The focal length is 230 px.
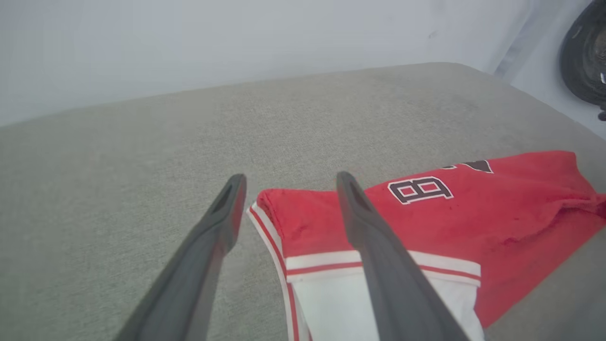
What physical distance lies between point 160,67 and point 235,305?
560 millimetres

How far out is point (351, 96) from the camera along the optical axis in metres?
0.412

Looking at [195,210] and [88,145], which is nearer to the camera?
[195,210]

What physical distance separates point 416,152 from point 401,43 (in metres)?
0.596

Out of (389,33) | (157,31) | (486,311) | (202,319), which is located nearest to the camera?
(202,319)

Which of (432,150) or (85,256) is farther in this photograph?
(432,150)

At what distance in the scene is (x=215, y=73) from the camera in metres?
0.583

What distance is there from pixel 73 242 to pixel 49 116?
27.0 cm

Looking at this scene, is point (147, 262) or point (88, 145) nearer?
point (147, 262)

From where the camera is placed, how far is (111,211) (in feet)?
0.718

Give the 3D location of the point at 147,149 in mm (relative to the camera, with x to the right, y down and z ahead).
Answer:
(-195, -16, 284)

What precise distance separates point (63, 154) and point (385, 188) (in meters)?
0.394

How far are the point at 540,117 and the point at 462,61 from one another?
1.907 ft

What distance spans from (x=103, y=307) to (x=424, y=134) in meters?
0.407

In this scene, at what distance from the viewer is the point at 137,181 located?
24.7 cm

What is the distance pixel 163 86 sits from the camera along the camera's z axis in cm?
55.7

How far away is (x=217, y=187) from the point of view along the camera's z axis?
0.249 metres

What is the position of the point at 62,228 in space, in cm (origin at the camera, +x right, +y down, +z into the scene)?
(-22.6, 6.2, 20.4)

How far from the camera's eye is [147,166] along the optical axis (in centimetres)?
26.3

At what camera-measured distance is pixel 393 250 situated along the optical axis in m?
0.067

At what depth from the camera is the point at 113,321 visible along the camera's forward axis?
0.524 feet

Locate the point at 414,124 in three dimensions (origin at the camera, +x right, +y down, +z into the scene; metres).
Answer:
(0.174, -0.060, 0.362)

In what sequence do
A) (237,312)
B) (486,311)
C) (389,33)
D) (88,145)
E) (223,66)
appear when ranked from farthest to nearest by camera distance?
(389,33) > (223,66) > (88,145) > (486,311) > (237,312)
